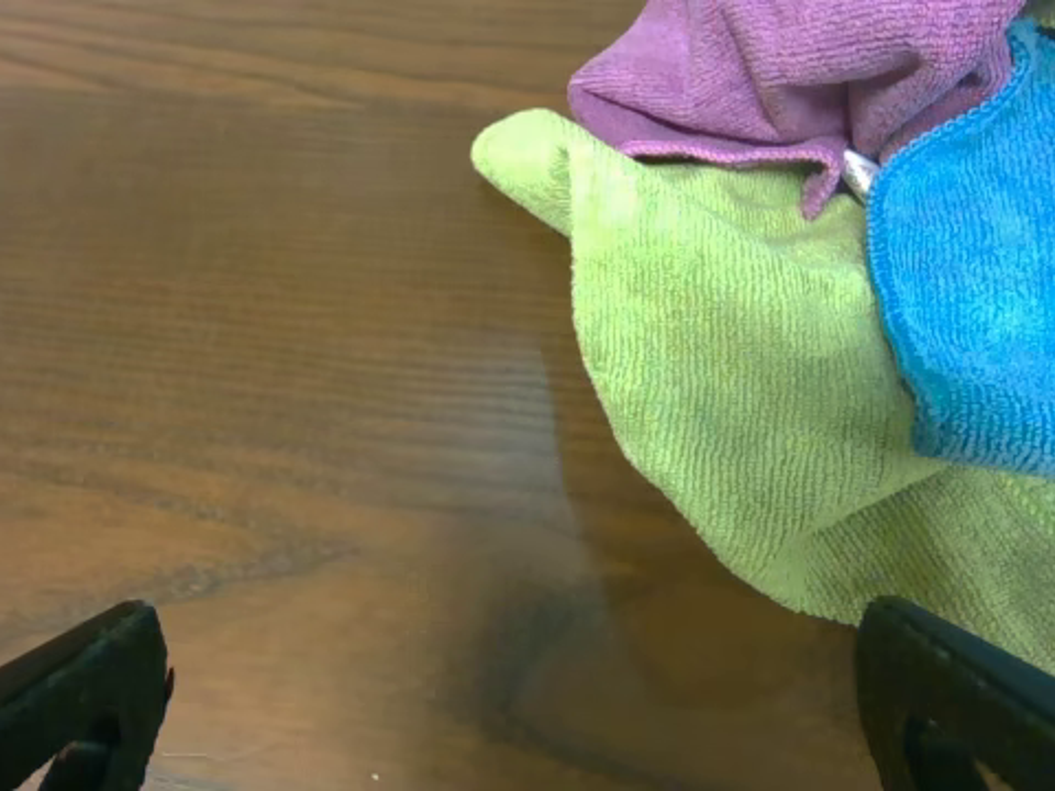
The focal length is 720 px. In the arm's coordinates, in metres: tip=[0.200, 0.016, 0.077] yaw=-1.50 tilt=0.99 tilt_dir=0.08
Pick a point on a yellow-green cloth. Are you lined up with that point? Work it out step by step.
Yellow-green cloth: at (737, 359)
Where the gripper would land if lowered vertically: (498, 735)
Error right in the picture ≈ 0.054 m
Error up in the picture ≈ 0.073 m
Picture right, in the arm's axes = (cos(yaw), sin(yaw)) = (cos(-1.50), sin(-1.50)) = (0.071, -0.997)
Picture up, in the arm's axes = (-sin(yaw), cos(yaw)) = (0.997, 0.071)
Move = error right × picture right + error up × picture up = 0.054 × (0.071, -0.997) + 0.073 × (0.997, 0.071) = (0.077, -0.049) m
Target = tip + move = (0.200, 0.016) + (0.077, -0.049) = (0.277, -0.033) m
Length of the move = √(0.077² + (-0.049)²) = 0.091 m
Lined up (within 0.02 m)? 0.091 ≥ 0.02, so no
